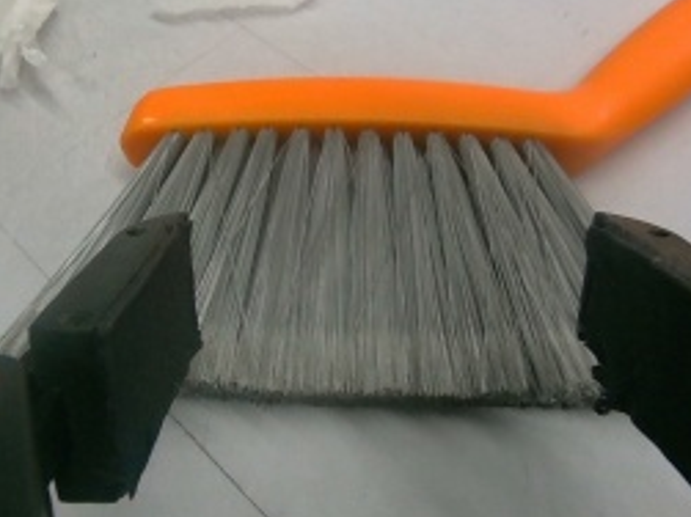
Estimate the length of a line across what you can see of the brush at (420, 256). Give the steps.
Actual size ~ 7.8 cm
Edges: (381, 81), (454, 403)
Size in the image = sqrt((454 - 381)**2 + (403 - 81)**2) = 330 px
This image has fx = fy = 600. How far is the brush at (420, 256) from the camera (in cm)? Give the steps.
Distance from the camera = focal length * actual size / size in the image = 600 * 7.8 / 330 = 14.2 cm
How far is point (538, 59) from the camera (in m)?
0.180
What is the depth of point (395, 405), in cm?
12.6
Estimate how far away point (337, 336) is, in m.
0.107
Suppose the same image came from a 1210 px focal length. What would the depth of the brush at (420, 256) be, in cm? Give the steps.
Distance from the camera = focal length * actual size / size in the image = 1210 * 7.8 / 330 = 28.6 cm
